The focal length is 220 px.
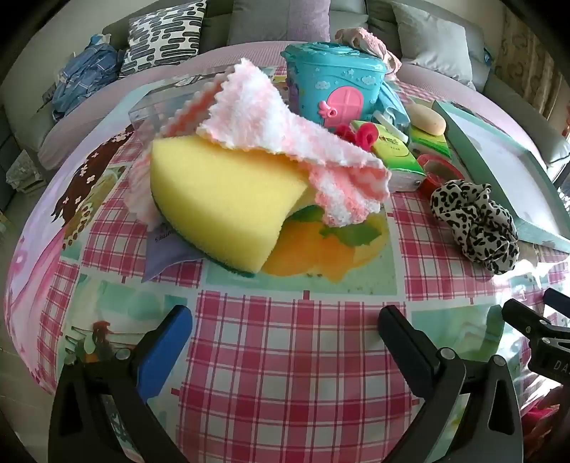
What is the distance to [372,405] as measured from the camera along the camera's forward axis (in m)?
0.084

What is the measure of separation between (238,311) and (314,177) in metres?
0.079

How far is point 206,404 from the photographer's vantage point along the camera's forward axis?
8.6 centimetres

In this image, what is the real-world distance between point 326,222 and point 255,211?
0.134 feet

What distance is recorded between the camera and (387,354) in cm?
9.8

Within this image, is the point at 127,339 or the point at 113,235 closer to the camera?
the point at 127,339

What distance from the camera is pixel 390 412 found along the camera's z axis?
81 millimetres

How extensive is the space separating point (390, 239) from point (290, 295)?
0.251 feet

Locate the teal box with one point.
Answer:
(505, 171)

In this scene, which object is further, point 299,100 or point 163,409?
point 299,100

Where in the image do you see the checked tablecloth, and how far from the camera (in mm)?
(285, 391), 91 mm

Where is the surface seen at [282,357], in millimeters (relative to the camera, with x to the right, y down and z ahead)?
(-1, 56, 100)

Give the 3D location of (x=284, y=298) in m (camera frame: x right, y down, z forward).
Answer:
(0.000, 0.029, 0.116)

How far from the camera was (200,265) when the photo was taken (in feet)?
0.412

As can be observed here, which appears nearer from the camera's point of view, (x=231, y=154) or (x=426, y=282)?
(x=231, y=154)

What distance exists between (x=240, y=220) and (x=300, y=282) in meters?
0.057

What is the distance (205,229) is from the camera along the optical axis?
0.261ft

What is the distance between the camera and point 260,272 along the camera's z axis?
0.124m

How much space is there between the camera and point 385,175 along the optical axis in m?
0.103
